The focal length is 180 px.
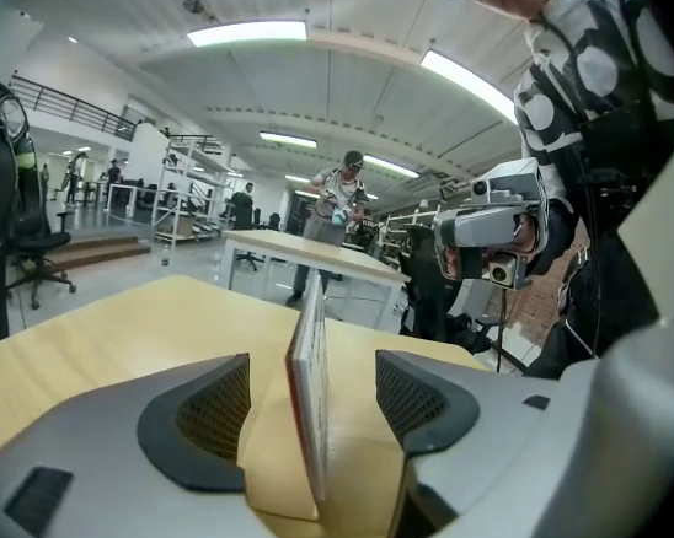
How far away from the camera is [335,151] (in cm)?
397.3

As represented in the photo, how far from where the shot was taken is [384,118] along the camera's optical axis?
2.443m

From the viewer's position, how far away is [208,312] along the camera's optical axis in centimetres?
21.9

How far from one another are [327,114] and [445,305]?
3343mm

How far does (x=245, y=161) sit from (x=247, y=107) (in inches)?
78.22

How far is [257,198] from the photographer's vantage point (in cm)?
476.7

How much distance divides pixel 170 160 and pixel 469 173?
5774mm

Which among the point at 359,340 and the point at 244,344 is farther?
the point at 359,340

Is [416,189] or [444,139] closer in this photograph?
[444,139]

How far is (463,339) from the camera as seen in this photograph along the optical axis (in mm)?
933

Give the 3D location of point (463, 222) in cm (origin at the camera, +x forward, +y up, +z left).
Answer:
(14.2, 3.8, -10.7)

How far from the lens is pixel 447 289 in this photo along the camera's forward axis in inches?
36.42

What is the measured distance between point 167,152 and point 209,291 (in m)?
3.918

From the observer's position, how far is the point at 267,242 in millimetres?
843

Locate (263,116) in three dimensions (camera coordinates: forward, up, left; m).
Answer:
(2.736, 2.899, 1.295)

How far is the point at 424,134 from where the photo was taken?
256.3 centimetres

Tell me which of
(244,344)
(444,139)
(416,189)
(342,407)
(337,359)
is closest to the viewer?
(342,407)

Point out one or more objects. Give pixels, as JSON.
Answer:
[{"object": "card stand", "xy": [310, 364]}]
